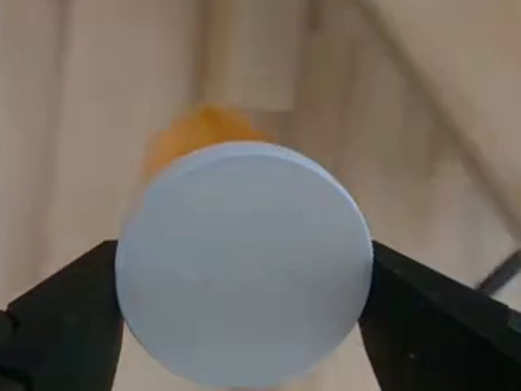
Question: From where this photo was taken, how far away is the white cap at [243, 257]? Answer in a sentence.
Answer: The white cap at [243, 257] lies at roughly 87 mm from the camera.

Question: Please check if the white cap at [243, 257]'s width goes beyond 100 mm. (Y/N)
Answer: N

